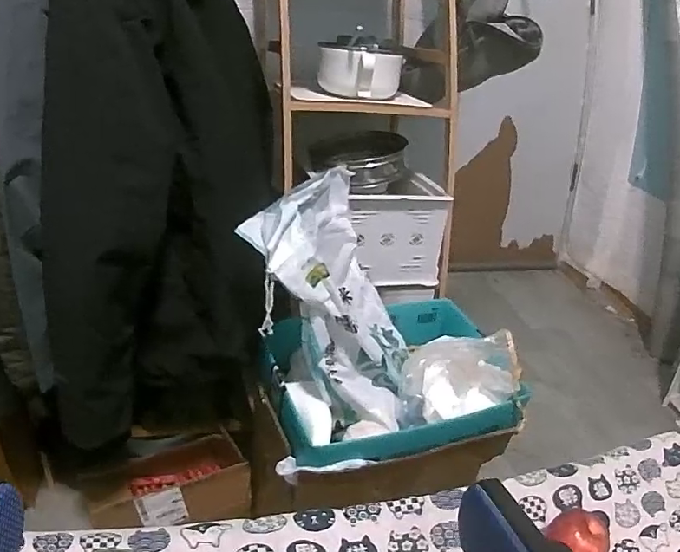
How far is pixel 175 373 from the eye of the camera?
0.722m

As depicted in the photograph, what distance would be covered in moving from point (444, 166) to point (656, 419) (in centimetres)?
98.0

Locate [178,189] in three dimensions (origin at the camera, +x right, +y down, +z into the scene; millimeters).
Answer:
(-195, -109, 626)

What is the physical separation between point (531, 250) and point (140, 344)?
1.697 metres

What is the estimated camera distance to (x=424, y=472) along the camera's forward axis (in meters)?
0.704

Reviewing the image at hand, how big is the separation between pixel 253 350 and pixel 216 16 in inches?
21.55

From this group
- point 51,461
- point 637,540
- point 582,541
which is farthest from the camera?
point 51,461

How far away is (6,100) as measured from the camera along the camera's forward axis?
0.481 metres

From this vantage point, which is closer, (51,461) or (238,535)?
(238,535)

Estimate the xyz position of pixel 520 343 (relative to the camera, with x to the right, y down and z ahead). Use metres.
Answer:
(0.562, 0.194, 1.568)

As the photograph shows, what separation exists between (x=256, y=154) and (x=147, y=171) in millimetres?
184

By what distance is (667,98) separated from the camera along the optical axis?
1.519 meters

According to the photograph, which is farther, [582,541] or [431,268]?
[431,268]

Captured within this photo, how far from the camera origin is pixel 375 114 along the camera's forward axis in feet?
3.703

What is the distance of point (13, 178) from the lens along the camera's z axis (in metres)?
0.505

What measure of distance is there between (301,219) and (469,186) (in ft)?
4.318

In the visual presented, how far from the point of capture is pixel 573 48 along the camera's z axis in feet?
5.617

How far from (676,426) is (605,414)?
24.8 centimetres

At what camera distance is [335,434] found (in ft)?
2.337

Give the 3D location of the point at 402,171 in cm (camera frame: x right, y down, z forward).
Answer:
(12.1, -19.8, 99.4)

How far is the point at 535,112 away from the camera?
178.6cm

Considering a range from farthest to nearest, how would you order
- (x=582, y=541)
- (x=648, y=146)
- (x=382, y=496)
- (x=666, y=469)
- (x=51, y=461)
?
(x=648, y=146) → (x=51, y=461) → (x=382, y=496) → (x=666, y=469) → (x=582, y=541)

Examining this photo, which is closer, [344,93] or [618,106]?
[344,93]
